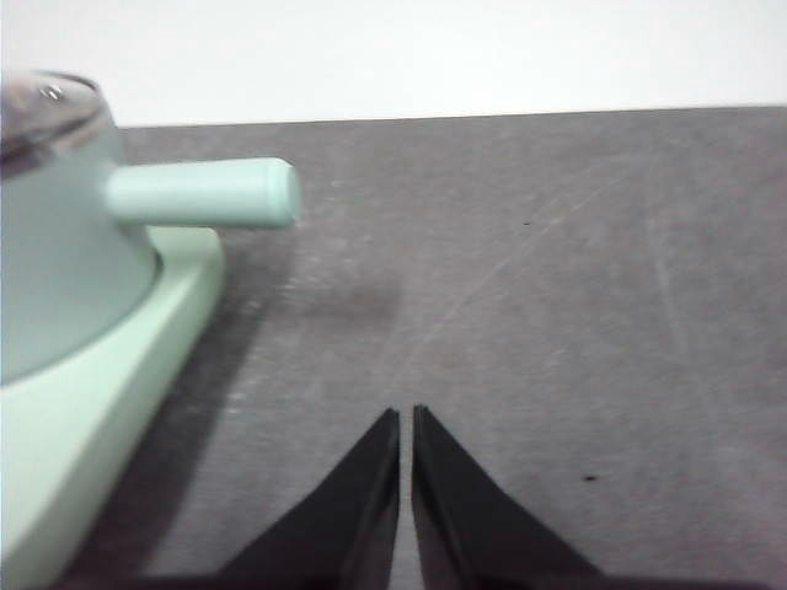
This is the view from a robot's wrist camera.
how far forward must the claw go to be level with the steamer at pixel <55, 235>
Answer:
11.6 centimeters.
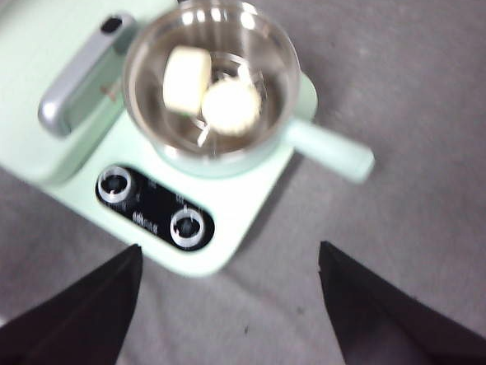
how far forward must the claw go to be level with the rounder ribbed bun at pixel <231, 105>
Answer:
22.5 centimeters.
